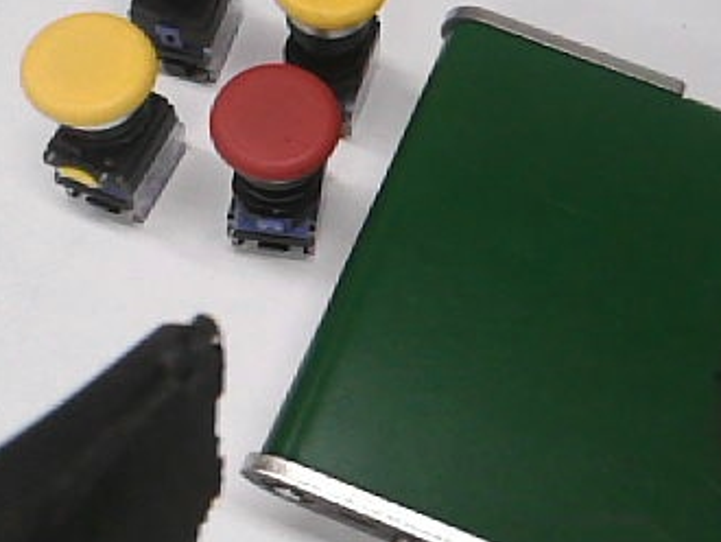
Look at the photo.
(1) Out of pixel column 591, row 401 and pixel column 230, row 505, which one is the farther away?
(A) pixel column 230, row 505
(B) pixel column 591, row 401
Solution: (A)
